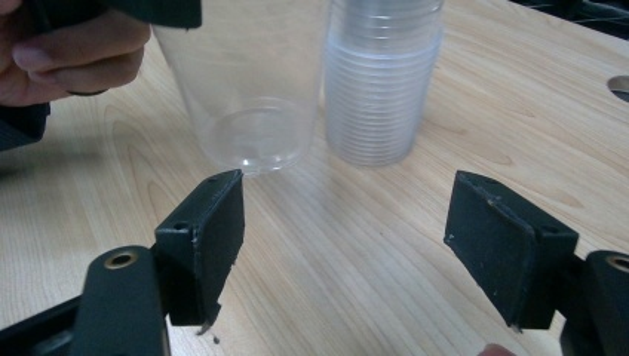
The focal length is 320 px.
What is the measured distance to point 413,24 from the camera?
165 mm

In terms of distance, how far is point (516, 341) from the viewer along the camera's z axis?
0.548 feet

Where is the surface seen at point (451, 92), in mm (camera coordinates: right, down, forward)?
(128, -79, 299)

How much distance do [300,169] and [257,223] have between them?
5.4cm

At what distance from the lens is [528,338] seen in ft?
0.55

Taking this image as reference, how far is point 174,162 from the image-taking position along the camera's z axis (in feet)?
0.83

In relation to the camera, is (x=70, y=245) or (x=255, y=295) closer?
(x=255, y=295)

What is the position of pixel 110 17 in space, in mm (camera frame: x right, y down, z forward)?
(-96, -76, 151)

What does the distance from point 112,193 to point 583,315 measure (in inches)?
10.41

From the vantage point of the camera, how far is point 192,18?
7.5 centimetres

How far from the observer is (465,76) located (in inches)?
12.40

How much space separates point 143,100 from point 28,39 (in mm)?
168

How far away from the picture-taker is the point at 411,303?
0.18 m

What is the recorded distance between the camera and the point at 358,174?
24.0cm

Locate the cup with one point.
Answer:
(245, 95)

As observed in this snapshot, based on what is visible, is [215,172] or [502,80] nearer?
[215,172]

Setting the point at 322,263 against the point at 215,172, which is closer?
the point at 322,263

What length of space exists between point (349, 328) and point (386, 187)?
10.0 cm
